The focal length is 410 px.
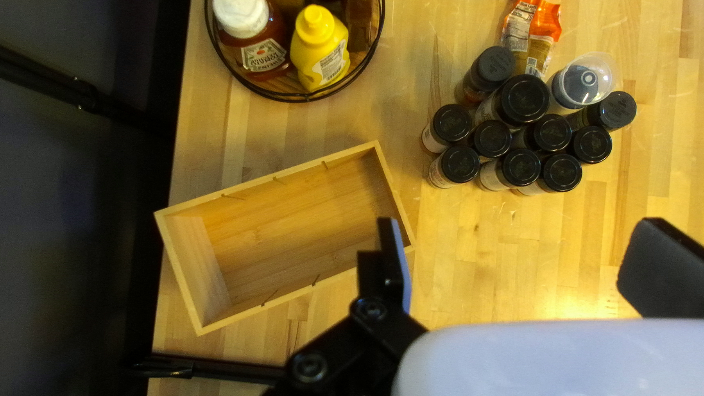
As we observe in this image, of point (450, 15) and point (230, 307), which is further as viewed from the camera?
point (450, 15)

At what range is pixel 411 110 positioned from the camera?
1.920ft

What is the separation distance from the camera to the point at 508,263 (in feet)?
1.881

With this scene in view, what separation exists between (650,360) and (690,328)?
0.050ft

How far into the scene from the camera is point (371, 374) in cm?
10.4

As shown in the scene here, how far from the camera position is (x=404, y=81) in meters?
0.587

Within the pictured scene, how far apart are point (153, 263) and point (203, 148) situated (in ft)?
1.139

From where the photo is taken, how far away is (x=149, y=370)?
1.726 ft

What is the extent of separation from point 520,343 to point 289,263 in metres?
0.508

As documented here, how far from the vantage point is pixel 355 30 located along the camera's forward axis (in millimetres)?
531

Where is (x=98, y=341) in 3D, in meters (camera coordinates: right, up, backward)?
(-0.419, -0.237, -0.662)

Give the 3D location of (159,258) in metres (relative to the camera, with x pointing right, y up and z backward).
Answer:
(-0.389, -0.122, -0.818)

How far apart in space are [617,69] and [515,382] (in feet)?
2.148

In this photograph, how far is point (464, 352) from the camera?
75 millimetres

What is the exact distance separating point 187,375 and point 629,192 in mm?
654

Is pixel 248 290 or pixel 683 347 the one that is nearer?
pixel 683 347

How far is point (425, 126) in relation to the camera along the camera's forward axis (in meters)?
0.584

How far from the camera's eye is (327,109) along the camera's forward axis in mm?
586

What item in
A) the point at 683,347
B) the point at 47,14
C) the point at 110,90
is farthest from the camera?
the point at 110,90

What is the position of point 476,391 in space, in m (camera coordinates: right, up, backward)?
(0.021, -0.032, -0.069)

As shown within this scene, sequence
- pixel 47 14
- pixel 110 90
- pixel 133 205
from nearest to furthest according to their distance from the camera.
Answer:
pixel 47 14, pixel 110 90, pixel 133 205

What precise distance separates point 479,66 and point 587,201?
0.852 ft

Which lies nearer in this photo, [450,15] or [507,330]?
[507,330]
